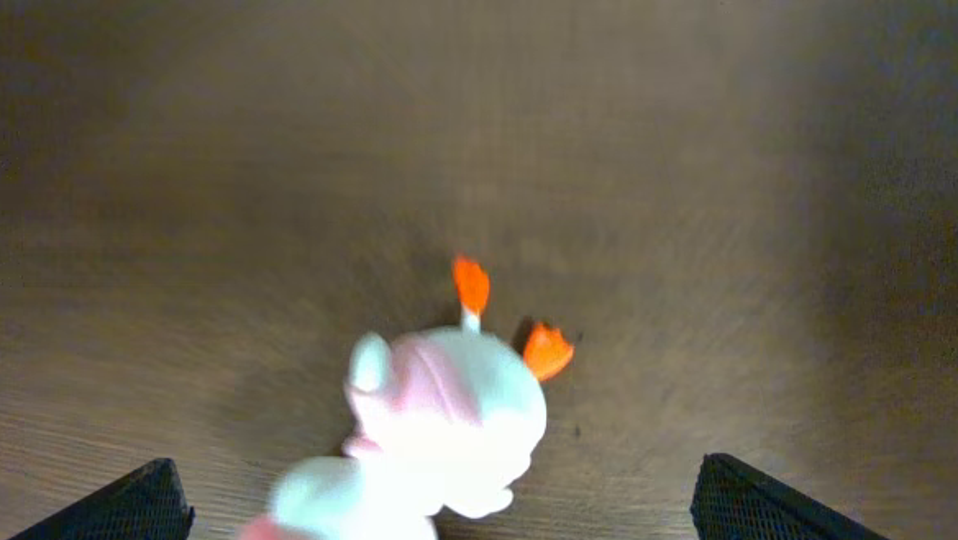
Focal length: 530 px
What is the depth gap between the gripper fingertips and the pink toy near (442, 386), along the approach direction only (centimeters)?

Around 5.0 centimetres.

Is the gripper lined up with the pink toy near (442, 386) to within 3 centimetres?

Yes.

